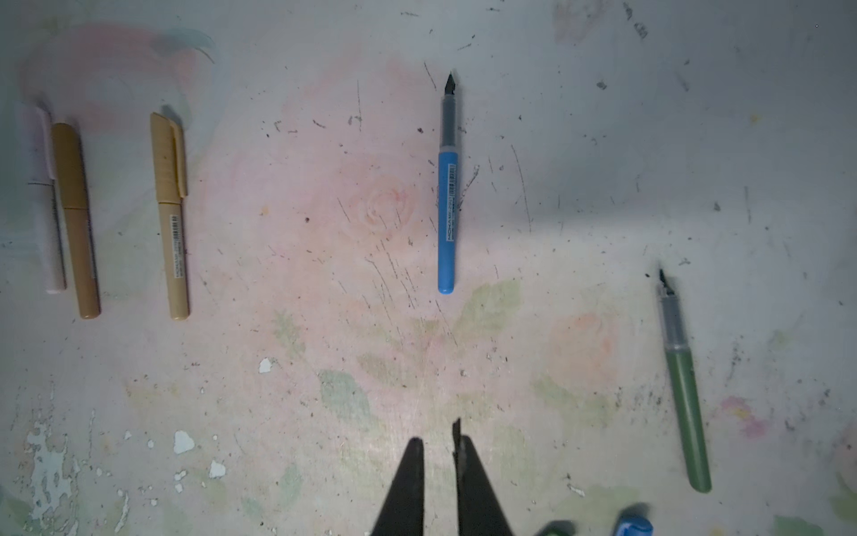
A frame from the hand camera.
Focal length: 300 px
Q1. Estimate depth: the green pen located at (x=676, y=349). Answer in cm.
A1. 17.0

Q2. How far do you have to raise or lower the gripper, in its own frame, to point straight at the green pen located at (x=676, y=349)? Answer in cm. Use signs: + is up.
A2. -2.1

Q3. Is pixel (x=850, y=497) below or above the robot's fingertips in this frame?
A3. below

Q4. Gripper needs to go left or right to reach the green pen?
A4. right

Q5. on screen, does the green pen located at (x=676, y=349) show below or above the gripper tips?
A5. above

